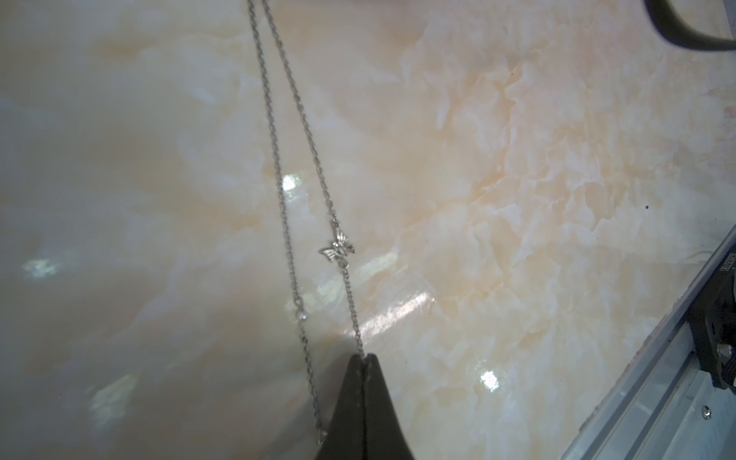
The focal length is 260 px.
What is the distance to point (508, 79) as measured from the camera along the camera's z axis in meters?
0.148

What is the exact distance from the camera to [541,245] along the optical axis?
149 mm

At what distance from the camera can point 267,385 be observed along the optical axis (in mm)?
86

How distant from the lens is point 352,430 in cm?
6.3

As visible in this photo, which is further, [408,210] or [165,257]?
[408,210]

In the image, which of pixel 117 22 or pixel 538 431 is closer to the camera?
pixel 117 22

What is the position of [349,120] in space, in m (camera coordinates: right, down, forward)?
(-0.006, -0.040, 0.106)

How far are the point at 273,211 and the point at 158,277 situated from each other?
0.038m

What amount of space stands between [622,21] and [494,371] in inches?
11.19

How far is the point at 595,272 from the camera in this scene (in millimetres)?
170

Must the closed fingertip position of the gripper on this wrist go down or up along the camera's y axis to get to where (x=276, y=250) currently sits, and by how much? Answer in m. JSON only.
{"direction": "up", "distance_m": 0.042}

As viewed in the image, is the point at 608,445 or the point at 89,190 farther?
the point at 608,445

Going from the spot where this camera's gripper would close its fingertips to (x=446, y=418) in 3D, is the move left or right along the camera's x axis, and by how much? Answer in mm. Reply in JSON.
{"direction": "right", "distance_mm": 36}

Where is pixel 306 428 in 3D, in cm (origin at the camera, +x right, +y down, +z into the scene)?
(-2.0, 6.7, 9.0)

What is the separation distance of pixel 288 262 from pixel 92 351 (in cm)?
5.5

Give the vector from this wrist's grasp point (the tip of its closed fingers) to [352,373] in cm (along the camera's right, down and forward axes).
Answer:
(-0.4, -0.6, -1.3)

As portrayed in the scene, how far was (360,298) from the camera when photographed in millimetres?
102

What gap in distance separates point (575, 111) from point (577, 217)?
0.068m

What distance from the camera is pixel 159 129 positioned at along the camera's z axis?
0.079 meters

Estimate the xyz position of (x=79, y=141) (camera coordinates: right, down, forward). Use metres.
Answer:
(-0.079, -0.021, 0.072)

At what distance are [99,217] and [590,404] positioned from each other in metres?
0.250

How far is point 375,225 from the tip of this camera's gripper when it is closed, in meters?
0.051

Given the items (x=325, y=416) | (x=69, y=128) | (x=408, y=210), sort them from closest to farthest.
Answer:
(x=69, y=128) < (x=325, y=416) < (x=408, y=210)

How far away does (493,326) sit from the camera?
5.08 inches

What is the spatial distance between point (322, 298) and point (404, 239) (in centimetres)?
4.2

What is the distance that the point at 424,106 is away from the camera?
0.122 metres

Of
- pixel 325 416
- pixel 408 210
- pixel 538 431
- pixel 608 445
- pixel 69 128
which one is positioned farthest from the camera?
pixel 608 445
